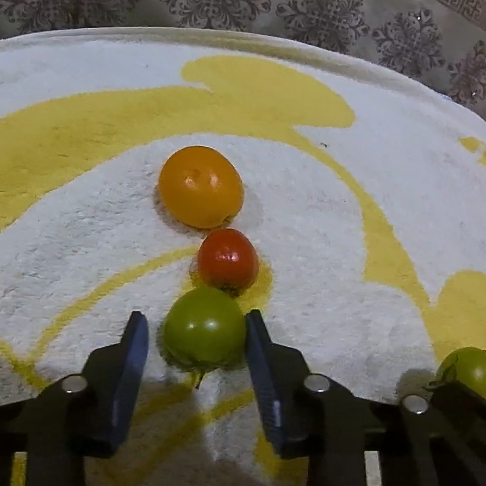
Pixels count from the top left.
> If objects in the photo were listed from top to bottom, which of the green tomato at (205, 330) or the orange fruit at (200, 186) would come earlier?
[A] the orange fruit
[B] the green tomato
[A]
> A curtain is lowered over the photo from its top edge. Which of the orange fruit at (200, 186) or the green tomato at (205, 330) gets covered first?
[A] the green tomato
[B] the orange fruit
[B]
